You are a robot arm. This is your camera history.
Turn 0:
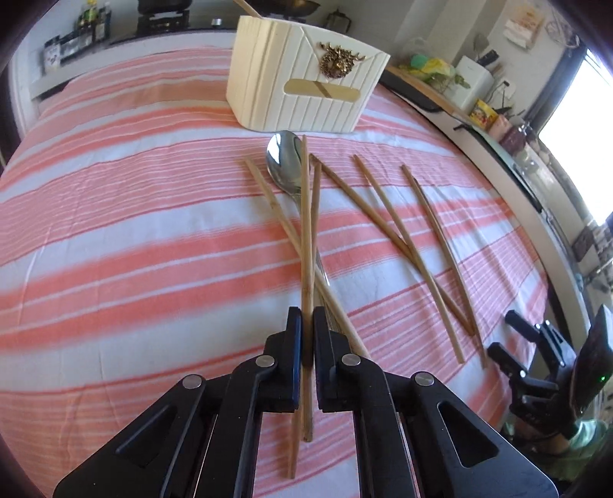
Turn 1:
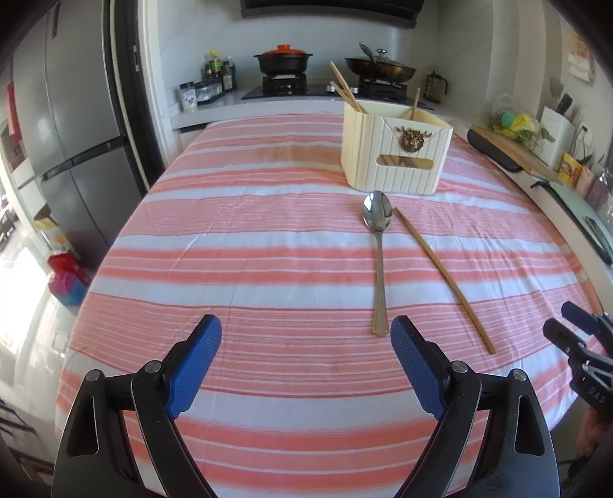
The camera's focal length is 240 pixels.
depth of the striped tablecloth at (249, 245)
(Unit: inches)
10.7 inches
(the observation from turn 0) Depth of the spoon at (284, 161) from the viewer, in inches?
7.4 inches
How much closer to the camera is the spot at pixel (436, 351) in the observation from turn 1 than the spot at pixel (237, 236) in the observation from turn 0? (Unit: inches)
3.0 inches
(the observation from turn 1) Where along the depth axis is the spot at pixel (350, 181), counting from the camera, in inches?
14.1 inches
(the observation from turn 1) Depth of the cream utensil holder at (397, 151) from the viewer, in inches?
11.8 inches
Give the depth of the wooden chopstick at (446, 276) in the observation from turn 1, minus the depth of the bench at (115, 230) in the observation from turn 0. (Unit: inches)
4.3 inches
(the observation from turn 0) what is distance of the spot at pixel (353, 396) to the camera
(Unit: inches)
2.4 inches
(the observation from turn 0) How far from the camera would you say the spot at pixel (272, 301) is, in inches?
5.4 inches
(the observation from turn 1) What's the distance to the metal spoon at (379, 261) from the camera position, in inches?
10.0 inches
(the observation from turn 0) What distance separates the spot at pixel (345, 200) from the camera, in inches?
8.1 inches
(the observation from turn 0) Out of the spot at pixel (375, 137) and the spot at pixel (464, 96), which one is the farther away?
the spot at pixel (464, 96)
